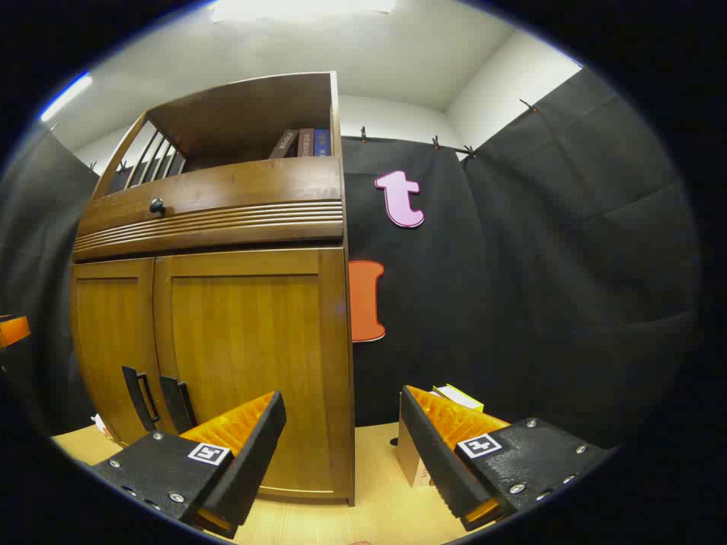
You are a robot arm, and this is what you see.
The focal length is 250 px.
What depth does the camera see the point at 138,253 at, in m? 0.250
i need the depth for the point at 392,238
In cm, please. 89.1
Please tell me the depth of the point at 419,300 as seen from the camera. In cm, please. 85.3
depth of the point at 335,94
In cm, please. 40.9
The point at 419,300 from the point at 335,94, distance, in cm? 76.9
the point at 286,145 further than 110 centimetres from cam No.
